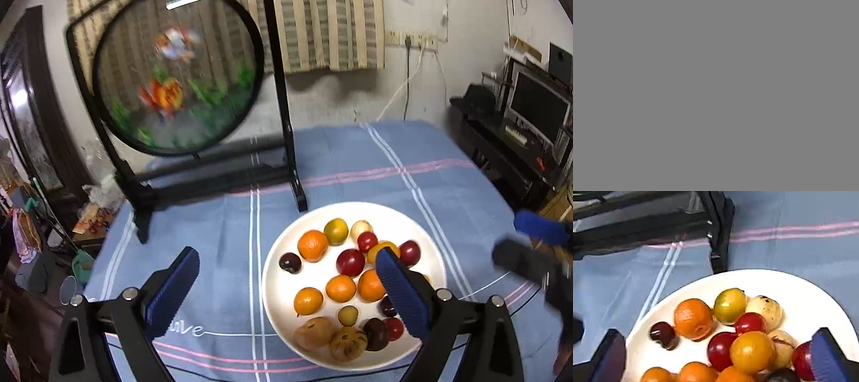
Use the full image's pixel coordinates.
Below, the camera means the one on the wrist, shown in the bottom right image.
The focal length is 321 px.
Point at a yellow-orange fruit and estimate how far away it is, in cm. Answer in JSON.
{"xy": [752, 351], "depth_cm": 27.4}
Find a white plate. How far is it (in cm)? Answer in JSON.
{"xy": [834, 312], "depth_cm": 29.9}
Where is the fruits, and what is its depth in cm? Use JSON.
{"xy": [725, 375], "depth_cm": 27.0}
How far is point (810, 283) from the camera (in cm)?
36.0
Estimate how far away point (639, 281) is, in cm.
47.9
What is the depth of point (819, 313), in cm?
31.2
